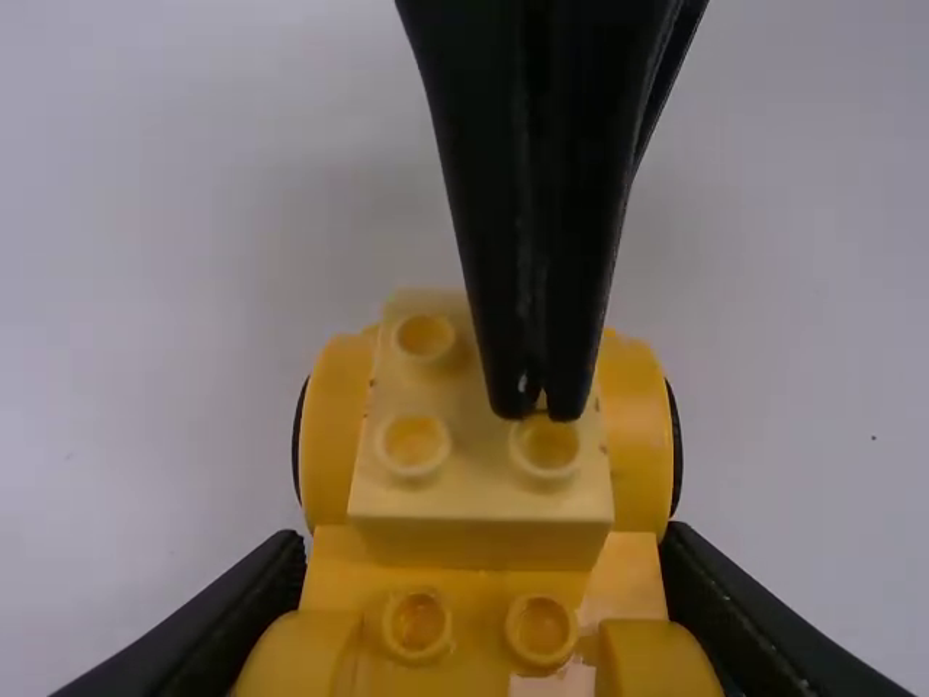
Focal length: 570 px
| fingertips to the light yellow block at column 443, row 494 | 3.4 centimetres |
